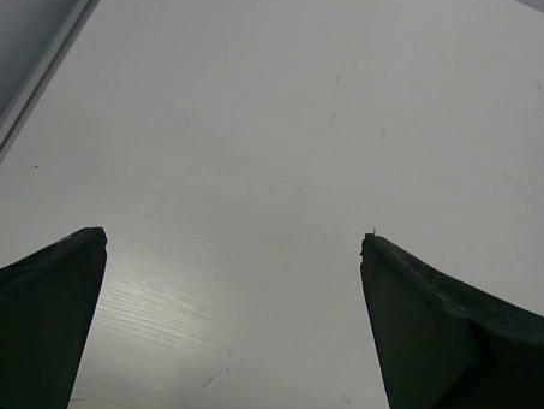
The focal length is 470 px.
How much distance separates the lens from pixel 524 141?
0.612 metres

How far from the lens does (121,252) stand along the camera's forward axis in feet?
1.458

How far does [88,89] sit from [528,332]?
0.500m

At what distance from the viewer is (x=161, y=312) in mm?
435

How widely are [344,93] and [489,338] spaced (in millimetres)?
523

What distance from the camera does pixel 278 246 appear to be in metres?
0.484

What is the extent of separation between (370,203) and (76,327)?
432 mm

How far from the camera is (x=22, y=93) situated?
0.482 meters

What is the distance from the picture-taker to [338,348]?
46.4 cm

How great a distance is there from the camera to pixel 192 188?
48.2cm

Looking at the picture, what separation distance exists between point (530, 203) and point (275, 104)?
330mm

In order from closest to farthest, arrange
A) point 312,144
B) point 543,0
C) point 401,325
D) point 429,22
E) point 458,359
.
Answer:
point 458,359
point 401,325
point 312,144
point 429,22
point 543,0

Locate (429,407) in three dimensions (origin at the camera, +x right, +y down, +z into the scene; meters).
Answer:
(0.031, 0.040, 0.094)

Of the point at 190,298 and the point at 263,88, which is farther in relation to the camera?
the point at 263,88

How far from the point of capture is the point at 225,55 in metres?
0.546

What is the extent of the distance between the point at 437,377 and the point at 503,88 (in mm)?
640

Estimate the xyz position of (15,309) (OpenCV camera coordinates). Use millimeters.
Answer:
(-52, 21, 93)

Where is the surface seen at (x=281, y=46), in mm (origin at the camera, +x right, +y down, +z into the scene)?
(12, -193, 570)

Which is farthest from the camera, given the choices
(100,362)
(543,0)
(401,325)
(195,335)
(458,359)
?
(543,0)

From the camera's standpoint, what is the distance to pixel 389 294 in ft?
0.392

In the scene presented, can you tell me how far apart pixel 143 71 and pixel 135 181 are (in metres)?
0.131

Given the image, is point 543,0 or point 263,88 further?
point 543,0

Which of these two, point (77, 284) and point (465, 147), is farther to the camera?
point (465, 147)
